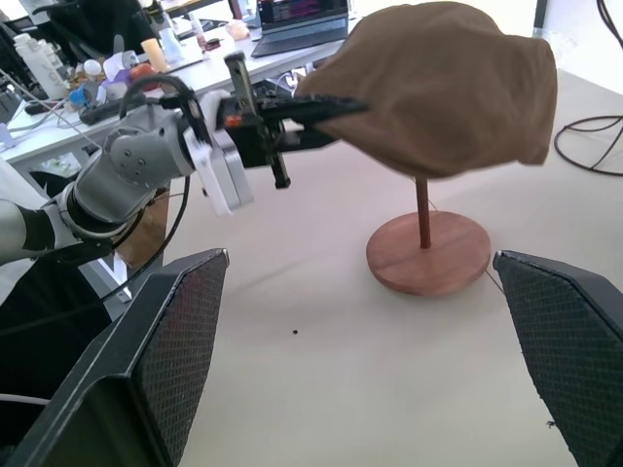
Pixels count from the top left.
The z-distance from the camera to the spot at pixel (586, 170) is 53cm.
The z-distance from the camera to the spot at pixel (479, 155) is 30cm.
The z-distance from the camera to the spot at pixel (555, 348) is 8cm.
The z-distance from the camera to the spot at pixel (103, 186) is 36cm.
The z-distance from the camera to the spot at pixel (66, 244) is 40cm.
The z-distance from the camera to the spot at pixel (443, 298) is 42cm.
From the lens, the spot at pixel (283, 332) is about 43cm away.
